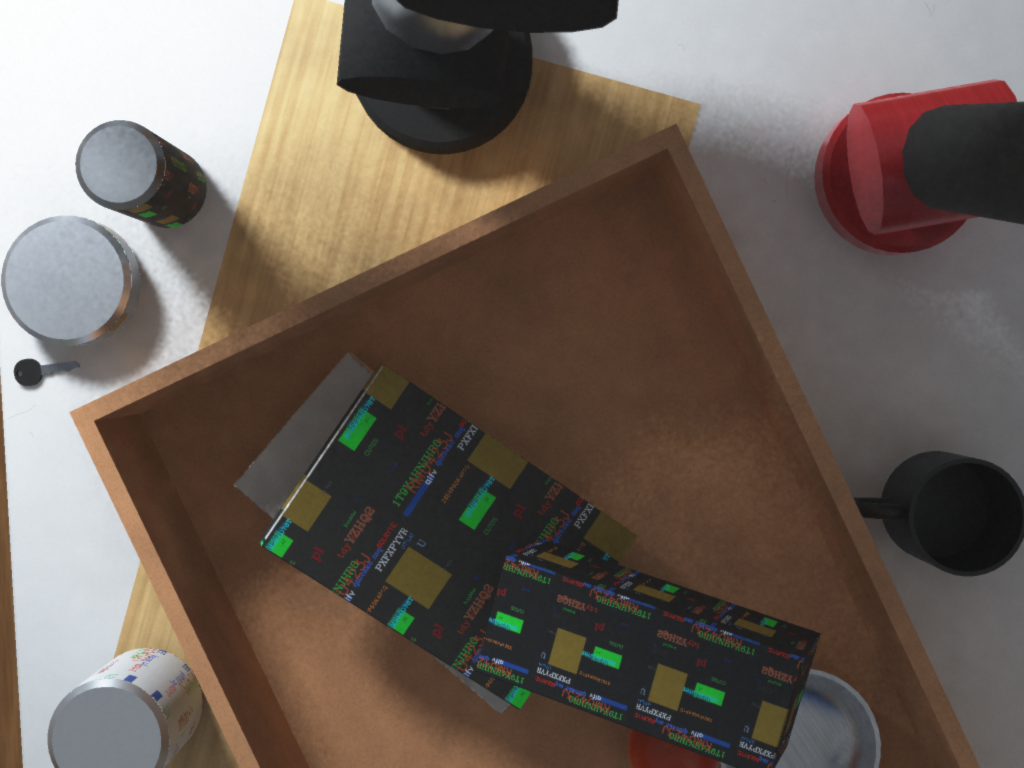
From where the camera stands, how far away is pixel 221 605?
102.8 centimetres

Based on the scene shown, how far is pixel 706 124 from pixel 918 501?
29.0 centimetres

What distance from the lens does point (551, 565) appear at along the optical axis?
3.022 feet

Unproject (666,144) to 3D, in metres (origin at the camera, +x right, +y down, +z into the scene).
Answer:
(0.092, -0.142, 0.933)

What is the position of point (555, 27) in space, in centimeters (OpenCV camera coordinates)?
(1.8, -15.1, 66.6)

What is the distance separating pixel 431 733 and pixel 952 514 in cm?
37.9

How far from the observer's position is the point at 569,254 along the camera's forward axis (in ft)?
3.448

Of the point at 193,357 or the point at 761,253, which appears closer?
the point at 193,357

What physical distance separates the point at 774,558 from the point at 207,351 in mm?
401

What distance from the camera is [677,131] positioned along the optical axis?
0.933 m

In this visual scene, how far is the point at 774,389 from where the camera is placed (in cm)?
96.2

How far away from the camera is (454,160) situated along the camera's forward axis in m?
1.053

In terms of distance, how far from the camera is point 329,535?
96.3 centimetres

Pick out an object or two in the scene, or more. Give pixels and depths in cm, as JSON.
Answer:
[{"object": "book", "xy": [427, 521], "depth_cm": 97.4}, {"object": "can", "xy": [140, 174], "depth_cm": 92.0}]

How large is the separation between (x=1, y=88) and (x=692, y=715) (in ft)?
2.004

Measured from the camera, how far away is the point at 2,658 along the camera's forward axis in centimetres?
180.8

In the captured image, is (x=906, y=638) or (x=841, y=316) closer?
(x=906, y=638)

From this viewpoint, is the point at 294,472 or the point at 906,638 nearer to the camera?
the point at 906,638
